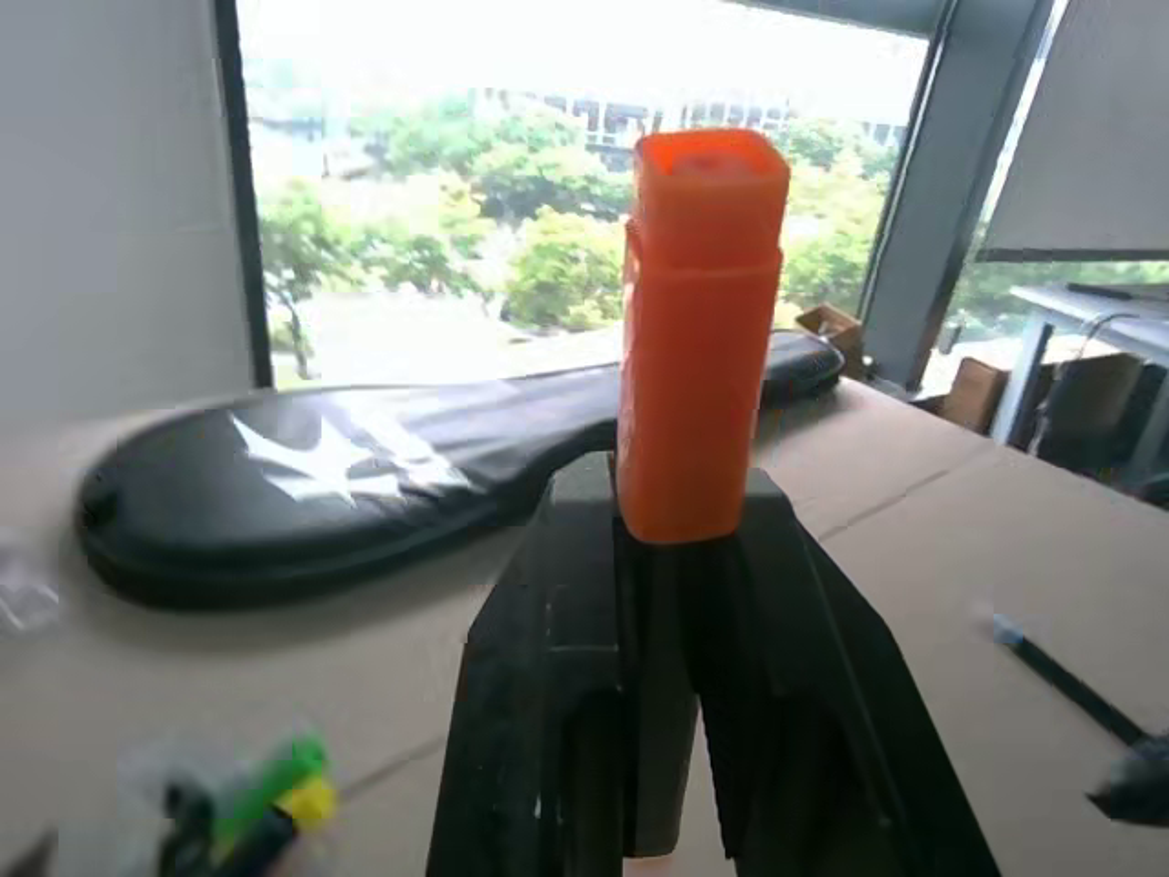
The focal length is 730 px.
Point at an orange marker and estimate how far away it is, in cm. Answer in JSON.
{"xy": [704, 256], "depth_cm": 6.0}
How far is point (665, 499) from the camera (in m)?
0.07
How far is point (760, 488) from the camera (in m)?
0.08
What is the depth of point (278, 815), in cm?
26.1
